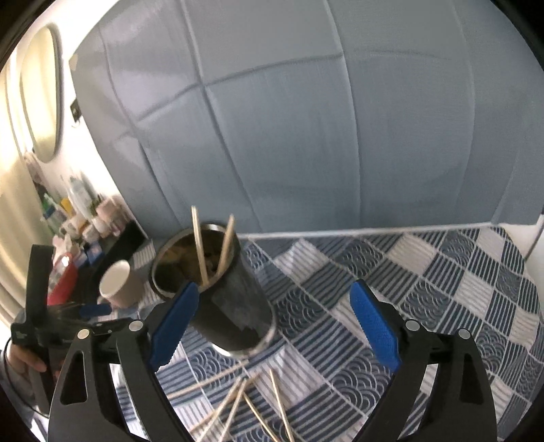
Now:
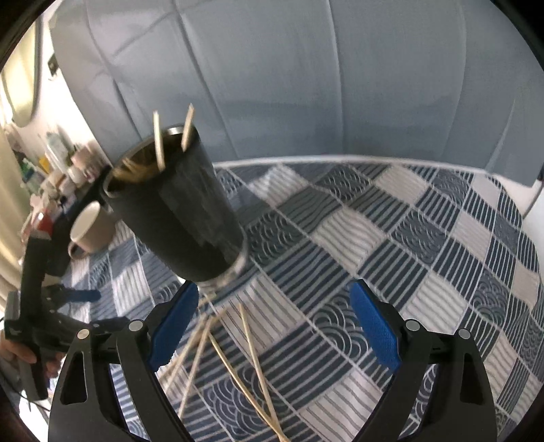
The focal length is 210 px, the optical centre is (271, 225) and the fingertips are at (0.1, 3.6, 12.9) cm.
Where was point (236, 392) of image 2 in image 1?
[266, 438]
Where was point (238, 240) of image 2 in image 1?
[269, 319]
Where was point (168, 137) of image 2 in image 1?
[205, 230]
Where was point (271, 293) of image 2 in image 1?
[297, 361]
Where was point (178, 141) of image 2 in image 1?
[217, 240]
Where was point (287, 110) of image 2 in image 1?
[309, 192]
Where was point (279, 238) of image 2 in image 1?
[303, 313]
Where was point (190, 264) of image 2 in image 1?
[227, 338]
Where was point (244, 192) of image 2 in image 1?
[270, 267]
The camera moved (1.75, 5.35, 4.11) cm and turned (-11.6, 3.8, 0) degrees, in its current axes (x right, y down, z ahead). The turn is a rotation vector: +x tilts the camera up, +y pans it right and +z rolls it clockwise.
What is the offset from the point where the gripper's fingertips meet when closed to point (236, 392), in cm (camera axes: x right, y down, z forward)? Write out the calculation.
In image 1: (266, 438)
Lens distortion: too large to triangulate
Depth ≈ 16.1 cm
Right of the camera ≈ -3.6 cm
Down from the camera ≈ 17.0 cm
Offset = (right, down, depth) - fingertips = (-3.6, 17.0, 16.1) - (0.1, 3.6, 12.9) = (-3.7, 13.4, 3.2) cm
Between the fingers? no
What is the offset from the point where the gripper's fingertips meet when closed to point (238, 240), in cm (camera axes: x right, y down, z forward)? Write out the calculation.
In image 1: (269, 319)
Lens distortion: too large to triangulate
Depth ≈ 24.5 cm
Right of the camera = (x - centre x) * depth / focal length = (238 - 271) * 24.5 / 210 = -3.9 cm
Down from the camera = (y - centre y) * depth / focal length = (240 - 225) * 24.5 / 210 = 1.8 cm
Offset = (right, down, depth) - fingertips = (-3.9, 1.8, 24.5) - (0.1, 3.6, 12.9) = (-4.0, -1.8, 11.6) cm
Between the fingers? no
